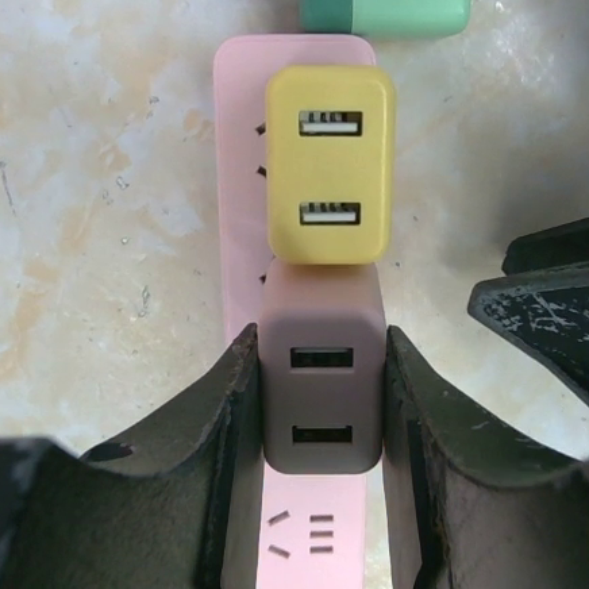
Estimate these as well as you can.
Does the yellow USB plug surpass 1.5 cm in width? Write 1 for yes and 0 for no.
1

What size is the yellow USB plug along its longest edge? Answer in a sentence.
Along its longest axis, the yellow USB plug measures 3.9 cm.

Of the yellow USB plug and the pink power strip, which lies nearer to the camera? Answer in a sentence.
Weighing the yellow USB plug against the pink power strip for camera distance, the nearer is the yellow USB plug.

